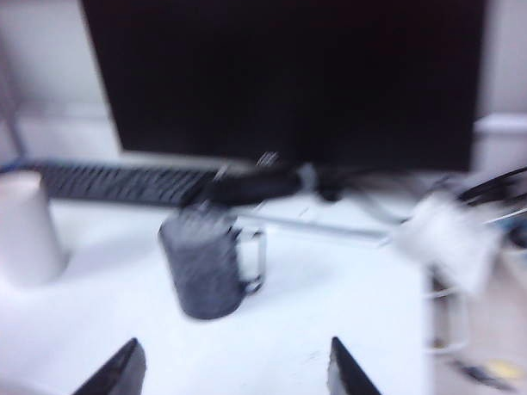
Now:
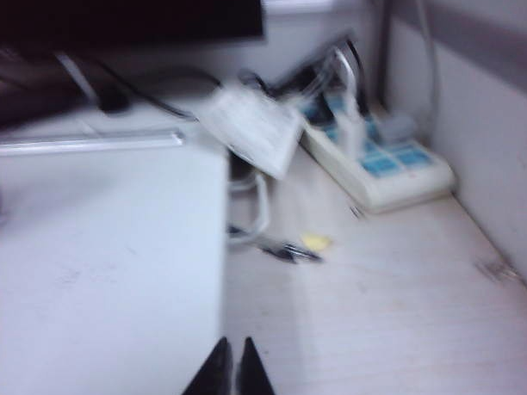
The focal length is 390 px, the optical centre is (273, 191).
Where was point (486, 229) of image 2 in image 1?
out of view
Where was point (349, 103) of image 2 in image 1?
out of view
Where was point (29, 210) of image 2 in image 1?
[278, 288]
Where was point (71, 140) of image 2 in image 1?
[300, 227]
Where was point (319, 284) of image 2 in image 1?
out of view
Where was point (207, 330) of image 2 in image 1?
out of view
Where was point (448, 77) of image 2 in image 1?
out of view
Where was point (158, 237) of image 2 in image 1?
[376, 343]
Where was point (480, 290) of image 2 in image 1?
out of view
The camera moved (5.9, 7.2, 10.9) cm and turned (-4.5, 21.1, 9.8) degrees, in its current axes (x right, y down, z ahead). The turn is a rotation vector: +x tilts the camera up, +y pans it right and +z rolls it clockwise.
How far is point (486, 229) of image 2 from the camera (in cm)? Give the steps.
Match in image 1: out of view, so can't triangulate
Depth by eye ≈ 35.8 cm
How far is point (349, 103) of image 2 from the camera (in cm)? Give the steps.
Match in image 1: out of view, so can't triangulate
Depth by eye ≈ 40.1 cm
